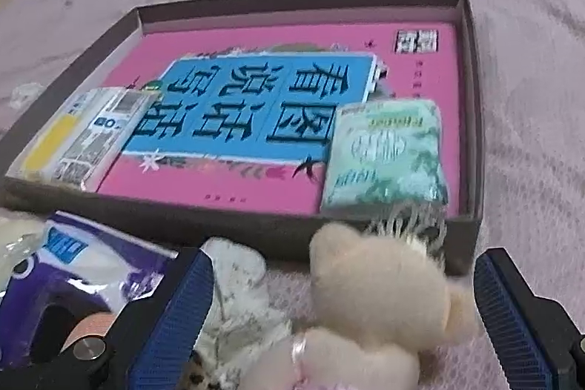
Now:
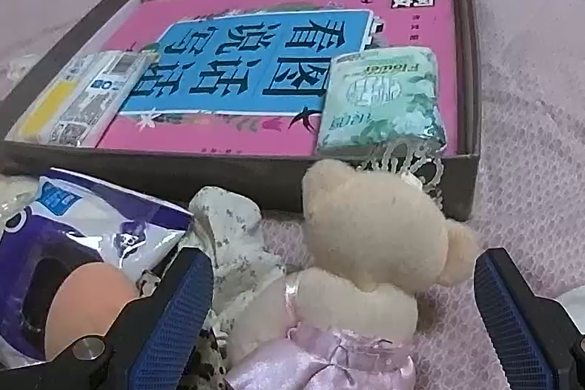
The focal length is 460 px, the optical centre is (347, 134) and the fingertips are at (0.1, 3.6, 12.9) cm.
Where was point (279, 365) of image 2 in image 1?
out of view
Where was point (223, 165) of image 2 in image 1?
[228, 215]
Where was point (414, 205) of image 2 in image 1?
[419, 270]
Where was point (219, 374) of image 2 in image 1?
out of view
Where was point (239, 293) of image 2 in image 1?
[245, 346]
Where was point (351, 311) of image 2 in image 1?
[356, 370]
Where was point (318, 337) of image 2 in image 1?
out of view
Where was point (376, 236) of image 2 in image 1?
[381, 301]
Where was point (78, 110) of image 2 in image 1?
[82, 149]
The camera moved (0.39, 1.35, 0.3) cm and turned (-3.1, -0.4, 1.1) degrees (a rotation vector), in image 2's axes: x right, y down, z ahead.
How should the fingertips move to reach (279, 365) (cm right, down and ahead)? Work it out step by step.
Same point in image 1: out of view, so can't triangulate
Depth: about 11.6 cm
Right of the camera: about -1.9 cm
Down from the camera: about 6.5 cm
From the fingertips = (right, down, depth) - fingertips = (-1.9, 6.5, 11.6) - (0.1, 3.6, 12.9) = (-2.0, 2.9, -1.3) cm
Between the fingers? no
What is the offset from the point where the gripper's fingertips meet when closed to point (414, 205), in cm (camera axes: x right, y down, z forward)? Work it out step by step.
Same point in image 1: (419, 270)
Lens distortion: too large to triangulate
Depth: about 13.9 cm
Right of the camera = (x - centre x) * depth / focal length = (414 - 347) * 13.9 / 460 = 2.0 cm
Down from the camera = (y - centre y) * depth / focal length = (205 - 134) * 13.9 / 460 = 2.1 cm
From the fingertips = (right, down, depth) - fingertips = (2.0, 2.1, 13.9) - (0.1, 3.6, 12.9) = (1.9, -1.5, 1.0) cm
Between the fingers? maybe
